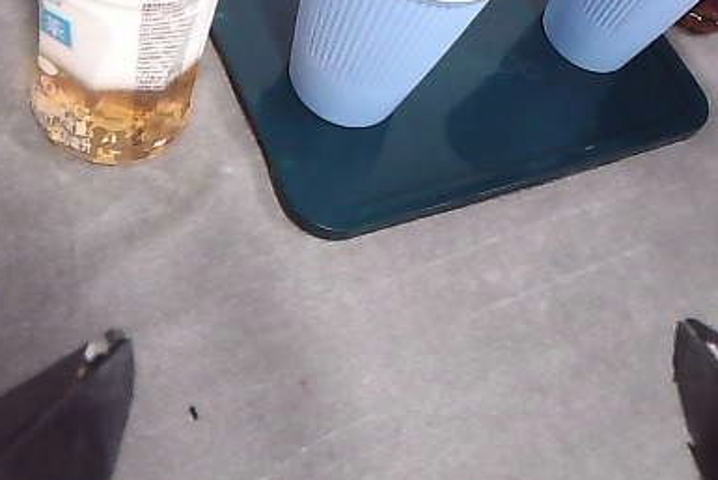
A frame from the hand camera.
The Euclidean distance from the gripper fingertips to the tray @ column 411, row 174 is 10.8 inches.
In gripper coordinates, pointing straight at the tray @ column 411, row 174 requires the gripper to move down.
